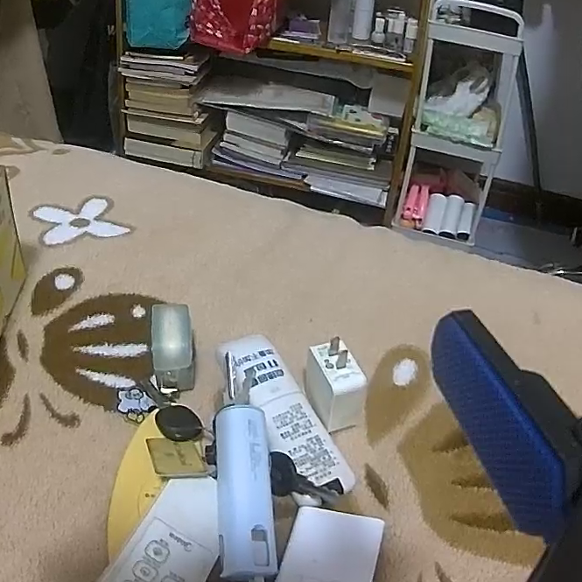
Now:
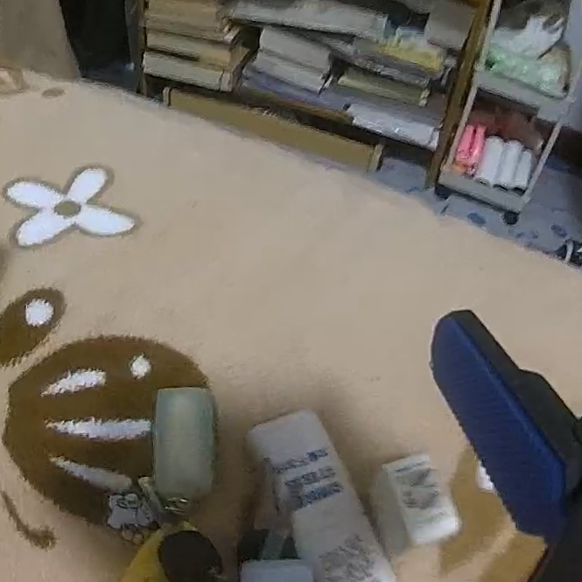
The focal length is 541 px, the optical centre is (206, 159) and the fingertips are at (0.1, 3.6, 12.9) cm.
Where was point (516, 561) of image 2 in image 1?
[429, 432]
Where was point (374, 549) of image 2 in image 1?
[313, 416]
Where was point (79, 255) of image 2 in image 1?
[90, 249]
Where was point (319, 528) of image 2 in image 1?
[269, 399]
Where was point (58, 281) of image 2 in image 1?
[77, 264]
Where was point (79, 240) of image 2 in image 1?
[90, 240]
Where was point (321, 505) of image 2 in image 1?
[270, 383]
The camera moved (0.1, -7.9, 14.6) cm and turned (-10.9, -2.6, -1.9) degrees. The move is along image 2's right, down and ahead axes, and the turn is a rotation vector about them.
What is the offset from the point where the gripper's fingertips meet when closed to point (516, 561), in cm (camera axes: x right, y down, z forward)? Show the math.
In image 1: (429, 432)
Lens distortion: too large to triangulate
Depth ≈ 18.6 cm
Right of the camera ≈ 16.2 cm
Down from the camera ≈ 20.9 cm
From the fingertips = (right, down, depth) - fingertips = (16.2, 20.9, 18.6) - (0.1, 3.6, 12.9) = (16.1, 17.3, 5.7) cm
Between the fingers? no
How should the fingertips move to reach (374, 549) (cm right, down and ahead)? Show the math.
In image 1: (313, 416)
Lens distortion: too large to triangulate
Depth ≈ 19.8 cm
Right of the camera ≈ 8.0 cm
Down from the camera ≈ 18.5 cm
From the fingertips = (right, down, depth) - fingertips = (8.0, 18.5, 19.8) - (0.1, 3.6, 12.9) = (7.9, 14.9, 6.9) cm
Between the fingers? no
